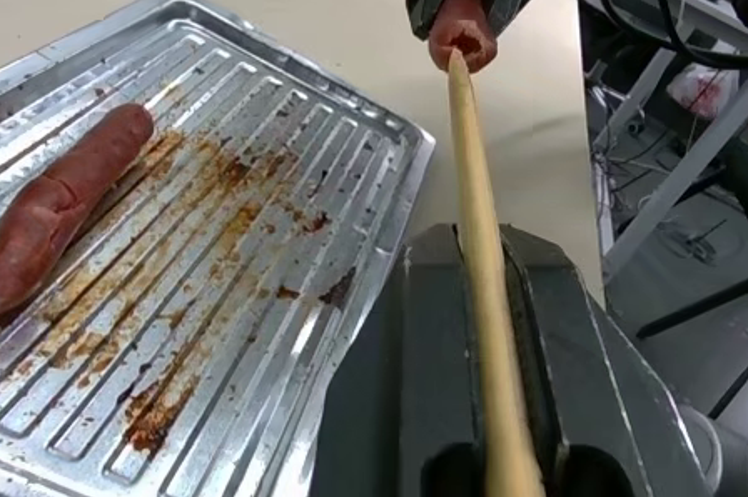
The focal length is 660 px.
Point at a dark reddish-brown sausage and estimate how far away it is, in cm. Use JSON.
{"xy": [12, 262], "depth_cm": 16.9}
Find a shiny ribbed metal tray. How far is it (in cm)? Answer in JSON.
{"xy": [127, 441], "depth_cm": 16.1}
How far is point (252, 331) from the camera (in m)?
0.201
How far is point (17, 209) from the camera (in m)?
0.179
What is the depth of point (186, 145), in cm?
25.5
